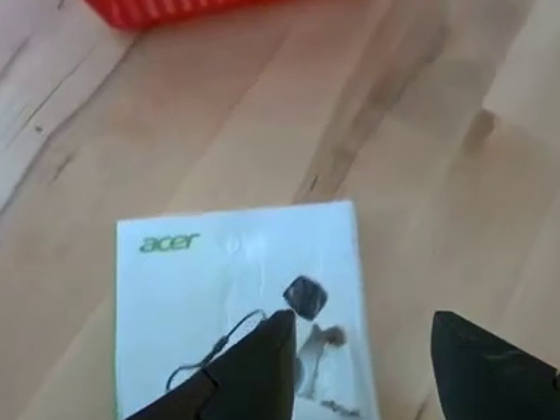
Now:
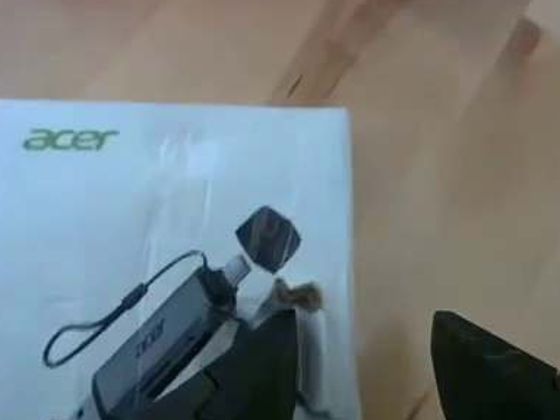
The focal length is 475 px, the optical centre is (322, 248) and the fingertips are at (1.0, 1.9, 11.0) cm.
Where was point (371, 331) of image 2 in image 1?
[385, 356]
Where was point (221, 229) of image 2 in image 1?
[273, 294]
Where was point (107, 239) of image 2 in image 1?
[199, 308]
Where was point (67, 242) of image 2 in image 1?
[174, 312]
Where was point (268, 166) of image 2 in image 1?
[300, 247]
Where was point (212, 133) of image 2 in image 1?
[260, 228]
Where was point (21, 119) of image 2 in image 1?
[136, 232]
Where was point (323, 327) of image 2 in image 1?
[349, 355]
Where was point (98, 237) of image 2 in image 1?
[193, 307]
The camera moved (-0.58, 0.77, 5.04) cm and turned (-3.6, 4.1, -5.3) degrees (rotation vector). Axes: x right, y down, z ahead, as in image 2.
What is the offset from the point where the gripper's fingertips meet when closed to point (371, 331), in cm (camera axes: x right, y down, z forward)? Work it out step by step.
Same point in image 1: (385, 356)
Lens distortion: small
With the camera's turn undone = (385, 356) rotated by (3.6, -4.1, 5.3) degrees = (341, 328)
Parallax in x = 341 - 371 = -30 px
Pixels from centre = 341 - 322 = 19 px
Depth = (focal length · move right - pixels from centre · move ahead) / parallax = (475 · (-0.58) - 19 · 5.04) / (-30) = (-275.5 - 95.76) / (-30) = -371.26 / (-30) = 12.4 cm
Right of the camera = (x - centre x) · depth / focal length = (371 - 322) · 12.4 / 475 = 1.3 cm
Down from the camera = (y - centre y) · depth / focal length = (331 - 248) · 12.4 / 475 = 2.2 cm
From the fingertips = (right, down, depth) - fingertips = (1.3, 2.2, 12.4) - (1.0, 1.9, 11.0) = (0.3, 0.3, 1.4) cm
Is that point where the fingertips would close? maybe
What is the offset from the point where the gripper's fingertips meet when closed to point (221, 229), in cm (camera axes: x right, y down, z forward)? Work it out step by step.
Same point in image 1: (273, 294)
Lens distortion: small
With the camera's turn undone = (273, 294) rotated by (3.6, -4.1, 5.3) degrees = (236, 258)
Parallax in y = 258 - 229 = 29 px
Pixels from centre = 258 - 248 = 10 px
Depth = (focal length · move down - pixels from centre · move ahead) / parallax = (475 · 0.77 - 10 · 5.04) / 29 = (365.75 - 50.4) / 29 = 315.35 / 29 = 10.9 cm
Right of the camera = (x - centre x) · depth / focal length = (221 - 322) · 10.9 / 475 = -2.3 cm
Down from the camera = (y - centre y) · depth / focal length = (229 - 248) · 10.9 / 475 = -0.4 cm
From the fingertips = (right, down, depth) - fingertips = (-2.3, -0.4, 10.9) - (1.0, 1.9, 11.0) = (-3.3, -2.3, -0.1) cm
Is that point where the fingertips would close? no
